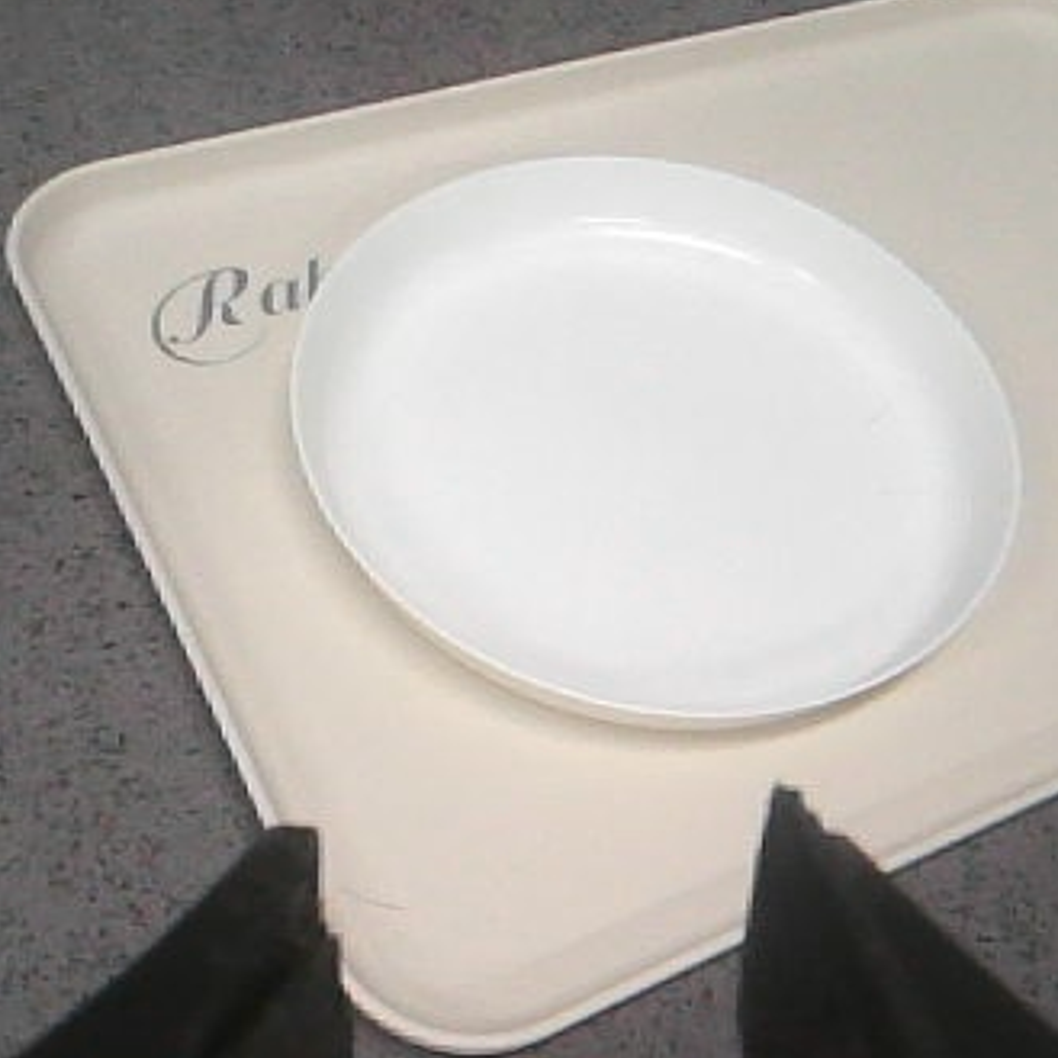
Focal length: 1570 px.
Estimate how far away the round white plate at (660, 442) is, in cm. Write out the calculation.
Physical size ~ 18.0 cm
Opposite edges: (296, 353), (1010, 531)
Size in the image = sqrt((1010 - 296)**2 + (531 - 353)**2) = 736 px
Depth = focal length * physical size / size in the image = 1570 * 18.0 / 736 = 38.4 cm
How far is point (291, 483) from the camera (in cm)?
38.4
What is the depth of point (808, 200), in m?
0.47
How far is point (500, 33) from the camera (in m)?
0.50
